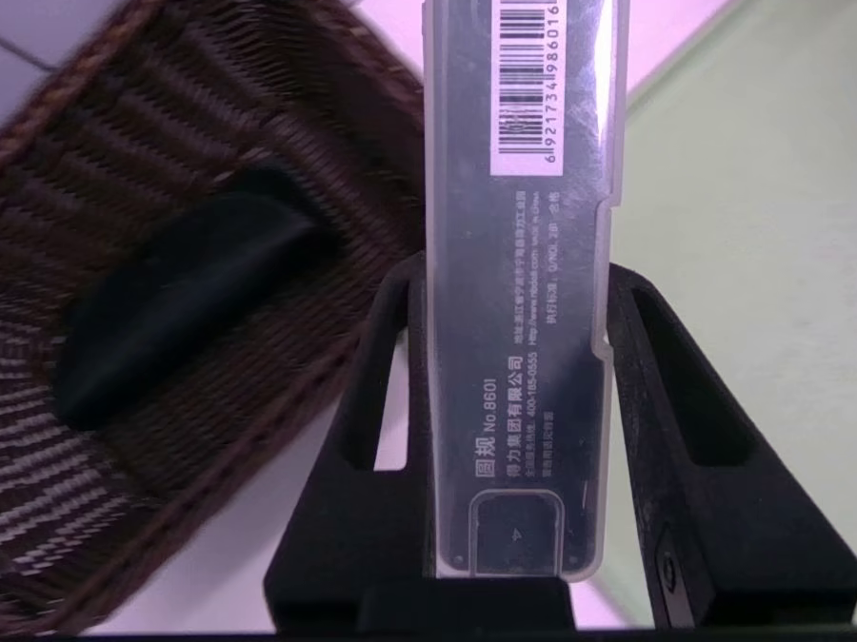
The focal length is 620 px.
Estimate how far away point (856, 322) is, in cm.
29.9
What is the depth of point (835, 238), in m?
0.306
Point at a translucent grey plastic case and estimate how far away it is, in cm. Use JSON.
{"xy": [520, 291], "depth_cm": 9.3}
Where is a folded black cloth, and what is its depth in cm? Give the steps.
Pixel: (176, 291)
Edges: (52, 394), (309, 196)
Size in the image = sqrt((309 - 52)**2 + (394 - 196)**2) = 324 px
True size ~ 17.4 cm
Depth = focal length * true size / size in the image = 620 * 17.4 / 324 = 33.3 cm
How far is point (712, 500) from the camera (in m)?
0.062
